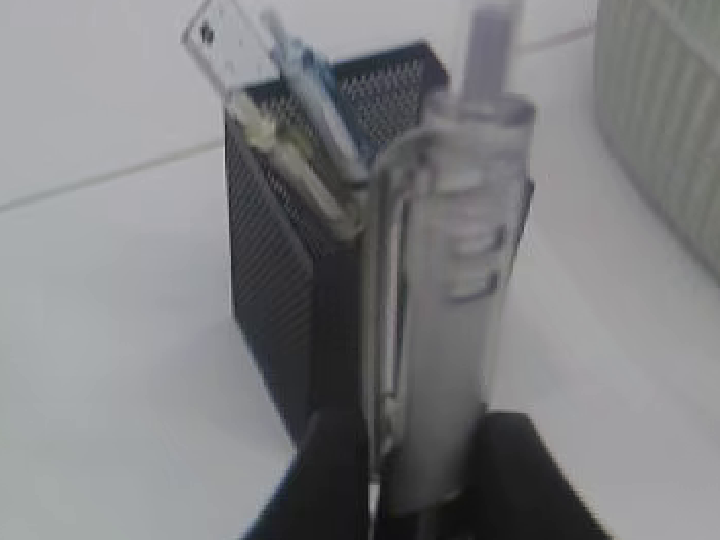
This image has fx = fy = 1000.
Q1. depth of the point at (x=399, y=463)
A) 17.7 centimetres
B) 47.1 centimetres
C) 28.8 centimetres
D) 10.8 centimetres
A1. D

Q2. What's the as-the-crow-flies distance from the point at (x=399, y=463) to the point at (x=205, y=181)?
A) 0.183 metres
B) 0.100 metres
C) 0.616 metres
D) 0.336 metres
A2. D

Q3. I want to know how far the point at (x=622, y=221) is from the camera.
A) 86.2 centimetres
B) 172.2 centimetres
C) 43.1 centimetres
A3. C

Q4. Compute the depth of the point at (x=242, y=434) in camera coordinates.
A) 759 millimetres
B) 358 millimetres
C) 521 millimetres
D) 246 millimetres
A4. B

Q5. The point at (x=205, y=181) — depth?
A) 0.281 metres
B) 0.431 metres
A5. B

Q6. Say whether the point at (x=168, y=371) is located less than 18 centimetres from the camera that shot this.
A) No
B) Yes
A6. A

